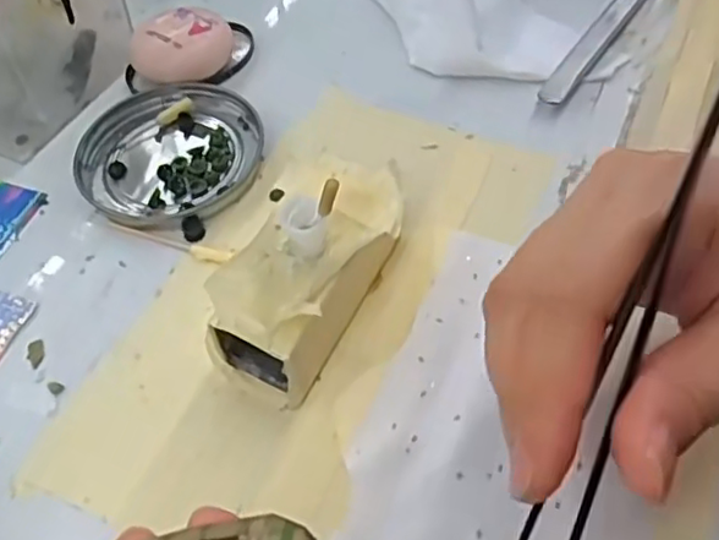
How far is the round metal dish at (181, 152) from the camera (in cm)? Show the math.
Opposite edges: (73, 158), (262, 158)
True size ≈ 8.2 cm
Apparent size = 262 - 73 = 189 px
Focal length ≈ 760 px
Depth = focal length · true size / apparent size = 760 · 8.2 / 189 = 33.0 cm
